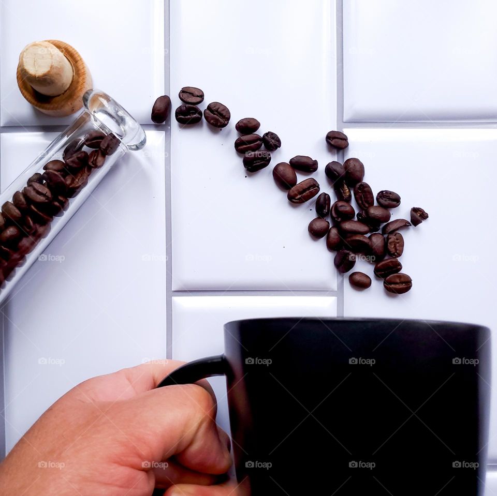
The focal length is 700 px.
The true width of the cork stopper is 3.2 cm.
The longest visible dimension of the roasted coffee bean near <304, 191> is 1.4 cm.
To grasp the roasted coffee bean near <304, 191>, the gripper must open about 0.8 cm.
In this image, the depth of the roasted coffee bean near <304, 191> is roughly 28.5 cm.
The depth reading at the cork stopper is 26.7 cm.
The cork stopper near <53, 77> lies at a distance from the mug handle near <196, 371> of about 12.5 cm.
